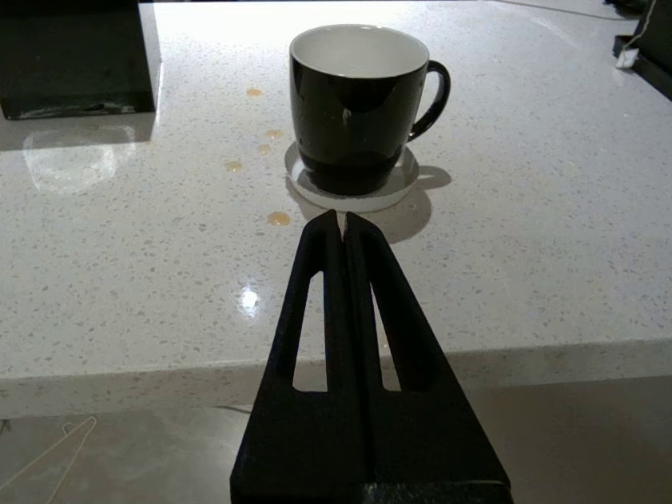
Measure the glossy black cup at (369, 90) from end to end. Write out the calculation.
Real span: about 12.3 cm
Edges: (369, 25), (369, 192)
Span in the image = 192 - 25 = 167 px
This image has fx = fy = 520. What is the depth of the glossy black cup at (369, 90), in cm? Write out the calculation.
Depth = focal length * real span / span in the image = 520 * 12.3 / 167 = 38.3 cm
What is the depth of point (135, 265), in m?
0.33
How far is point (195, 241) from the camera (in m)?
0.35
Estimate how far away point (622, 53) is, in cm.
57.7
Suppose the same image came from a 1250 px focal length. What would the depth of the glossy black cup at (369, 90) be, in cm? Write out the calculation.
Depth = focal length * real span / span in the image = 1250 * 12.3 / 167 = 92.1 cm
